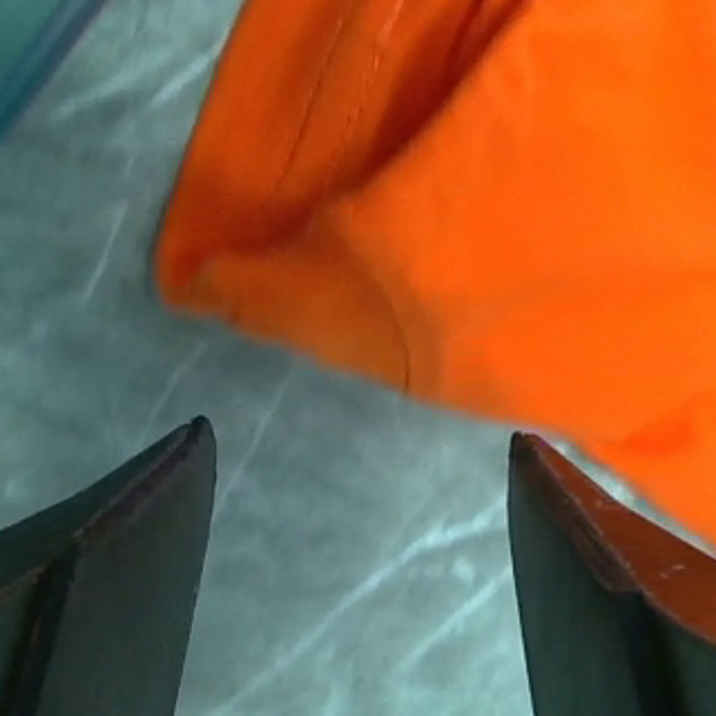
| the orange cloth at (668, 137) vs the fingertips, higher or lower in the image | higher |
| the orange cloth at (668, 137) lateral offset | 66 mm right |
